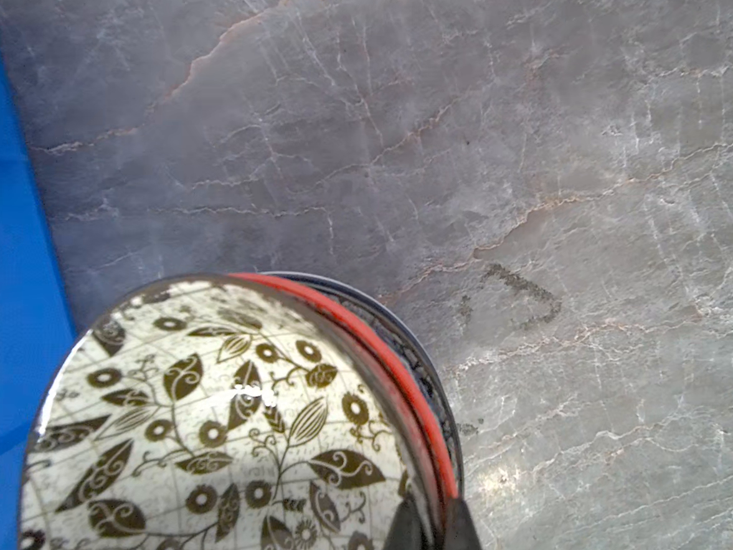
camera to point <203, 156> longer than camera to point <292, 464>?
yes
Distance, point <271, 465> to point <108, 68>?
6.7 in
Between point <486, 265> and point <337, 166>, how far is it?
3.2 in
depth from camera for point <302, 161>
7.7 in
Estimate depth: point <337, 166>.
7.7 in
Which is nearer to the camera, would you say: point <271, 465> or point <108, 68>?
point <271, 465>
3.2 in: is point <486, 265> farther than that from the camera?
yes
